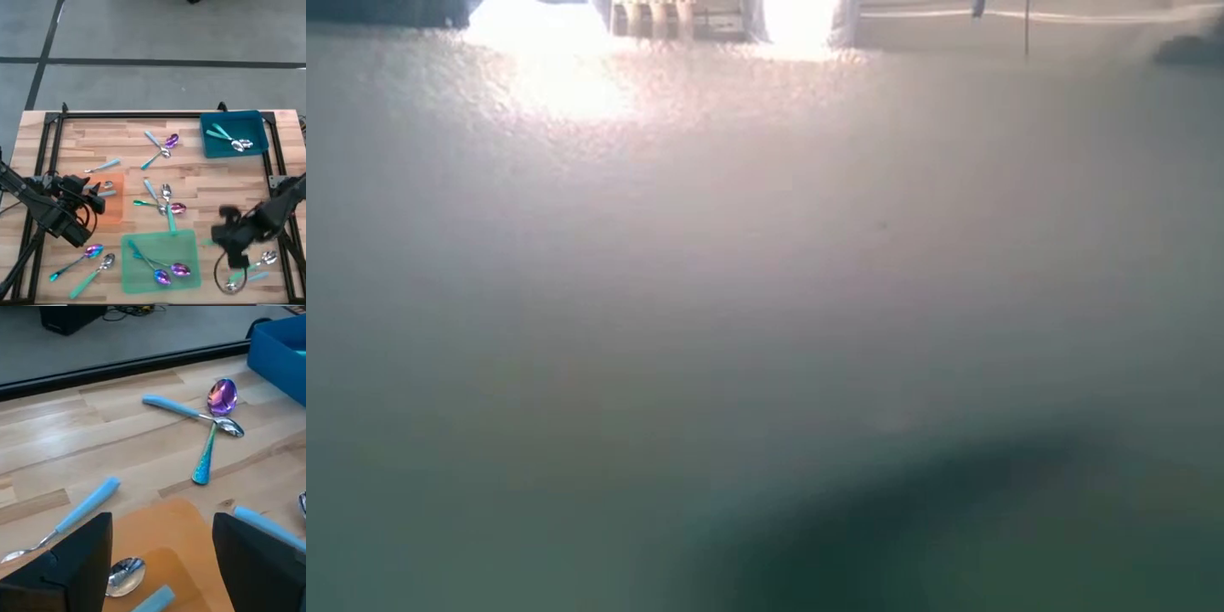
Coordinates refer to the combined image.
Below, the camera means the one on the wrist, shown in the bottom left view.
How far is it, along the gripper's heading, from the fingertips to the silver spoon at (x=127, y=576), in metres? 0.119
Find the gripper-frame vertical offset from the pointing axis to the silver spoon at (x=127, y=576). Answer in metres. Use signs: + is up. -0.121
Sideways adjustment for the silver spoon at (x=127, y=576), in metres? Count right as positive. -0.019
